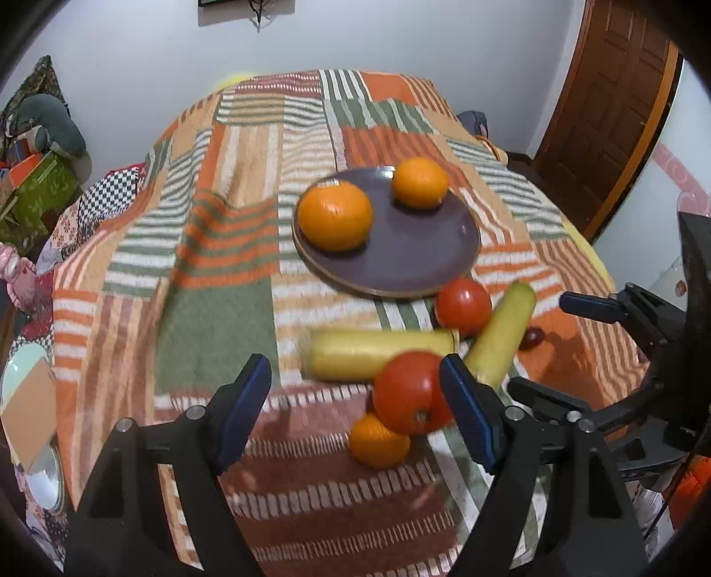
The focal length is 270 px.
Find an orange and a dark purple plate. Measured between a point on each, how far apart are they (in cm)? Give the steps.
Orange: at (334, 215), depth ~ 22.1 cm
Dark purple plate: at (413, 253), depth ~ 26.2 cm
Gap in the image plane ~ 7.9 cm
Depth gap = 26.2 - 22.1 = 4.1 cm
Total distance = sqrt(gap in the image plane**2 + depth gap**2) = sqrt(7.9**2 + 4.1**2) = 8.9 cm
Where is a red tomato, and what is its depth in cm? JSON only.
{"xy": [408, 399], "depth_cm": 12.5}
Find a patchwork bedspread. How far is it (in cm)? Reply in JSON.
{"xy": [193, 281], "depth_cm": 22.5}
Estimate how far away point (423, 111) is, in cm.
49.6
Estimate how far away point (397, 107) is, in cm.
47.1
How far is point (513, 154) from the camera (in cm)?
176.9
